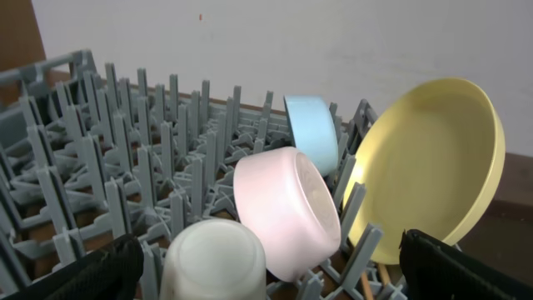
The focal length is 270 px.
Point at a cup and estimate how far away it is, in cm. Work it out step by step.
Pixel: (215, 262)
Edges: (165, 259), (265, 259)
Size in pixels = 265 − 165 = 100 px
Actual size ≈ 5.6 cm
Depth = focal length × actual size ÷ size in pixels = 270 × 5.6 ÷ 100 = 15.1 cm
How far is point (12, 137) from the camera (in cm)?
33.7
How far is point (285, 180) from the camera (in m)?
0.205
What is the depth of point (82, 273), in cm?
7.0
